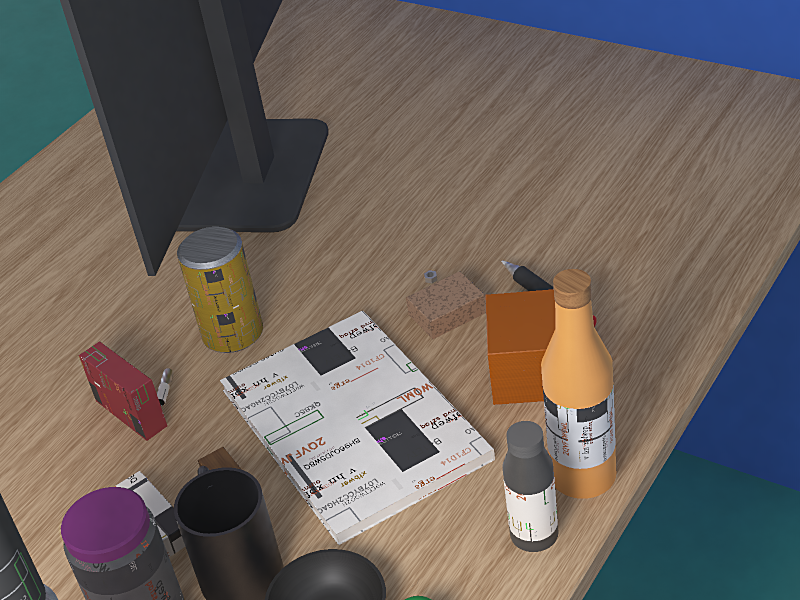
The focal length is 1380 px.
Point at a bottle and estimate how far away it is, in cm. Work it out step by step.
Location: (578, 393)
Edges: (543, 385), (612, 382)
Size in the image = sqrt((612 - 543)^2 + (385 - 382)^2) = 69 px
True size ≈ 5.7 cm
Depth = focal length * true size / size in the image = 1380 * 5.7 / 69 = 114.0 cm
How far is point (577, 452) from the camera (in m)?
1.195
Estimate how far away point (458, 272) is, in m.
1.451
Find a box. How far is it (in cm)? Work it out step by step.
Location: (123, 390)
Edges: (79, 355), (166, 424)
Size in the image = sqrt((166 - 79)^2 + (424 - 355)^2) = 111 px
True size ≈ 10.9 cm
Depth = focal length * true size / size in the image = 1380 * 10.9 / 111 = 135.5 cm
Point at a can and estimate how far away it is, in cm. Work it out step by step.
Location: (220, 289)
Edges: (203, 228), (237, 350)
Size in the image = sqrt((237 - 203)^2 + (350 - 228)^2) = 127 px
True size ≈ 13.3 cm
Depth = focal length * true size / size in the image = 1380 * 13.3 / 127 = 144.5 cm
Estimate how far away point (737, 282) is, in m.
1.424
